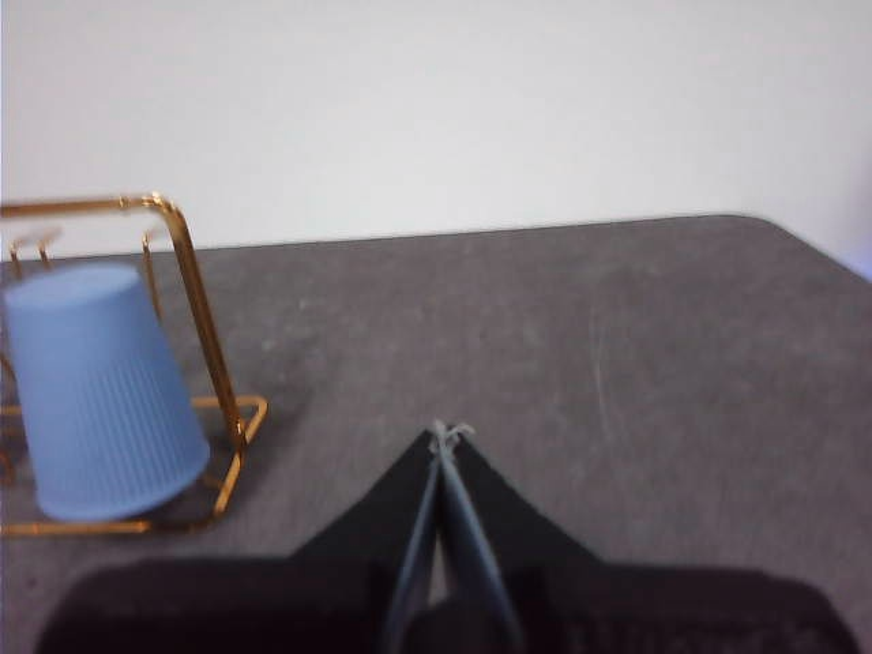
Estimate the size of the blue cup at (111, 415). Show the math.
Physical size ≈ 12.3 cm
Edges: (84, 264), (130, 515)
Size in the image = √((130 − 84)² + (515 − 264)²) = 255 px
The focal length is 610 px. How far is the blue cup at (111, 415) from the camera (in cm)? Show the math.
Depth = focal length × physical size / size in the image = 610 × 12.3 / 255 = 29.4 cm
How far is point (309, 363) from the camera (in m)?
0.50
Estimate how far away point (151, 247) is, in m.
0.76
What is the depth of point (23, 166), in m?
0.72
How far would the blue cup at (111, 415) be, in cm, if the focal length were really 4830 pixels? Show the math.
Depth = focal length × physical size / size in the image = 4830 × 12.3 / 255 = 233.0 cm
